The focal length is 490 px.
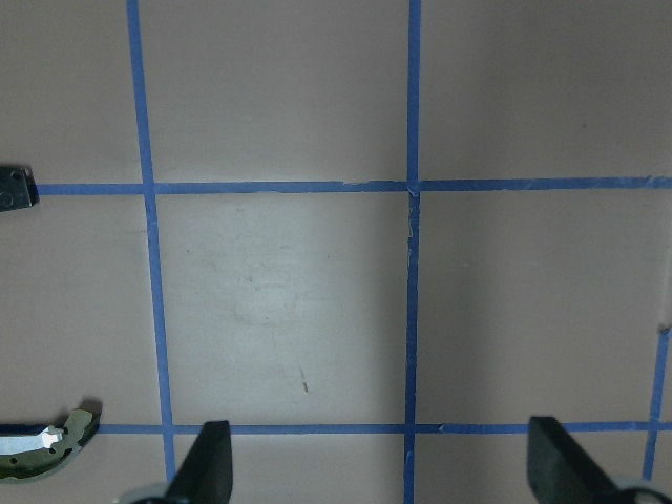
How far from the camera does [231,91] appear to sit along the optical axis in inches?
16.71

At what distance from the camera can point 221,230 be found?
448mm

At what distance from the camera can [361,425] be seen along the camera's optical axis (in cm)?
48.4

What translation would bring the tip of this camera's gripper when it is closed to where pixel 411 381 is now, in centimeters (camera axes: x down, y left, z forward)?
(6.7, -5.8, 31.5)

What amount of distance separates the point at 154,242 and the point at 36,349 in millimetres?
163

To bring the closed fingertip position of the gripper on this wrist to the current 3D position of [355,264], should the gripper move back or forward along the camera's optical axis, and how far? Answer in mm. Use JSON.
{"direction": "forward", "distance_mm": 293}

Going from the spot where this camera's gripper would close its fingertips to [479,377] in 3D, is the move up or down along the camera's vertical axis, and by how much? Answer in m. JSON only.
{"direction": "down", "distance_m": 0.063}

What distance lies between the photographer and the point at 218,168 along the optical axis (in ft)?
1.434

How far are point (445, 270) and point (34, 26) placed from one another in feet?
1.377

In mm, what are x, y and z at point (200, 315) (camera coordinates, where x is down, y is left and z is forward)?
(59, 132, 464)

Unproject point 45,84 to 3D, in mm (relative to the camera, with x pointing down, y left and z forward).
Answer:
(-148, 256, 424)

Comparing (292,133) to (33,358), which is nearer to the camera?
(292,133)

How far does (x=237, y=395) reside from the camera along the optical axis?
47.9 cm

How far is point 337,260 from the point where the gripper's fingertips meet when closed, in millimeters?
297

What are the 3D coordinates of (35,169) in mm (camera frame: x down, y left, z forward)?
(-76, 274, 439)

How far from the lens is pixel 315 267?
0.454 m

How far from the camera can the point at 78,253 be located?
0.453 metres

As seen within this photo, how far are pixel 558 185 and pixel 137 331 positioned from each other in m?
0.415

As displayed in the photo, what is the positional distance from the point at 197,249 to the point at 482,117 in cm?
28.2

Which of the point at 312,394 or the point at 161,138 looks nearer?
the point at 161,138

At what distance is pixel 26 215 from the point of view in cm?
44.7

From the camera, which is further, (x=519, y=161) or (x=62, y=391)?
(x=62, y=391)

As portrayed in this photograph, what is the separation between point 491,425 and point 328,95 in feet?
1.160

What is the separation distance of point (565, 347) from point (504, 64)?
10.53 inches

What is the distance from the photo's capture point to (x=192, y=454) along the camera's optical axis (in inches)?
4.88
